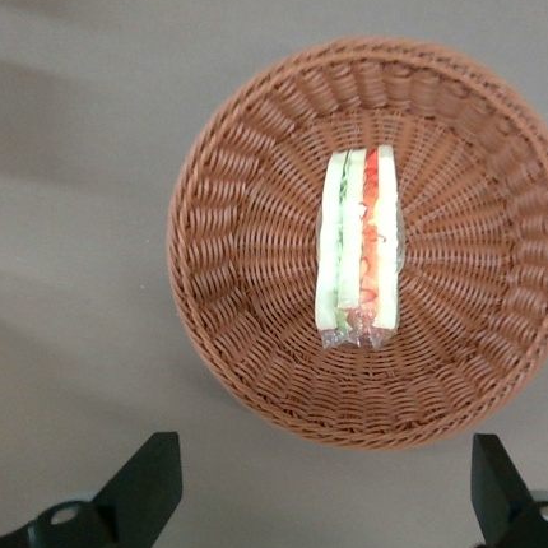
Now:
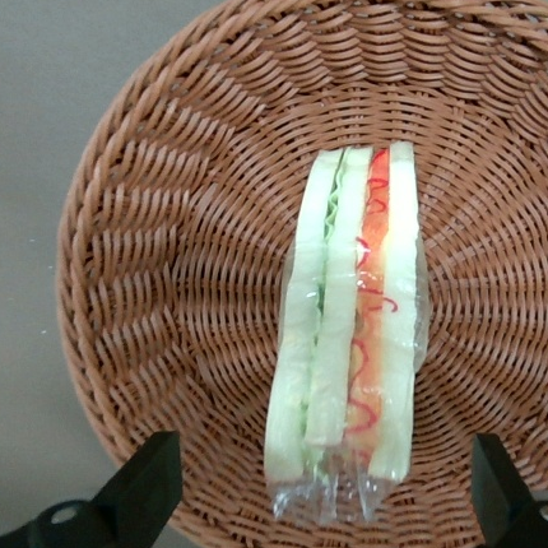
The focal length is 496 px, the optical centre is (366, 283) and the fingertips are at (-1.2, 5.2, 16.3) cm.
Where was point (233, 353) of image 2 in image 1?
[277, 292]
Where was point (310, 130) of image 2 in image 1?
[325, 140]
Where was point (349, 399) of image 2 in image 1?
[360, 288]
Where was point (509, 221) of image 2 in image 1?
[457, 194]
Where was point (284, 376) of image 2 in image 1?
[323, 277]
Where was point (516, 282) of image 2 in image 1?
[465, 234]
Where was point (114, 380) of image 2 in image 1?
[203, 307]
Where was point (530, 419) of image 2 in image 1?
[481, 331]
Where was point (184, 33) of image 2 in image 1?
[250, 83]
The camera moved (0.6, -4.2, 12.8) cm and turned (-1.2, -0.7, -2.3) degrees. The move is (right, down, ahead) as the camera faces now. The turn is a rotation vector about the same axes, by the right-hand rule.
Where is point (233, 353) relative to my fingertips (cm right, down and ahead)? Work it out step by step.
In image 1: (277, 292)
Lens distortion: small
With the camera's turn undone = (277, 292) rotated by (1.2, 0.7, 2.3) degrees = (283, 278)
Shift in y = 278 - 353 = -75 px
Pixels from centre = 278 - 283 = -5 px
Depth = (focal length * move down - pixels from centre * move ahead) / shift = (496 * (-4.2) - (-5) * 12.8) / (-75) = (-2083.2 - (-64)) / (-75) = -2019.2 / (-75) = 26.9 cm
Right of the camera = (x - centre x) * depth / focal length = (233 - 366) * 26.9 / 496 = -7.2 cm
Down from the camera = (y - centre y) * depth / focal length = (353 - 283) * 26.9 / 496 = 3.8 cm
Offset = (right, down, depth) - fingertips = (-7.2, 3.8, 26.9) - (-1.2, 5.2, 16.3) = (-6.0, -1.4, 10.6) cm
Between the fingers? no
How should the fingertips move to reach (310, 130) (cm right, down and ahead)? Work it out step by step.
In image 1: (325, 140)
Lens distortion: small
With the camera's turn undone = (325, 140) rotated by (1.2, 0.7, 2.3) degrees = (337, 127)
Shift in x = 337 - 310 = 27 px
Pixels from centre = 337 - 366 = -29 px
Depth = (focal length * move right - pixels from centre * move ahead) / shift = (496 * 0.6 - (-29) * 12.8) / 27 = (297.6 - (-371.2)) / 27 = 668.8 / 27 = 24.8 cm
Right of the camera = (x - centre x) * depth / focal length = (310 - 366) * 24.8 / 496 = -2.8 cm
Down from the camera = (y - centre y) * depth / focal length = (130 - 283) * 24.8 / 496 = -7.7 cm
Offset = (right, down, depth) - fingertips = (-2.8, -7.7, 24.8) - (-1.2, 5.2, 16.3) = (-1.6, -12.9, 8.5) cm
Between the fingers? no
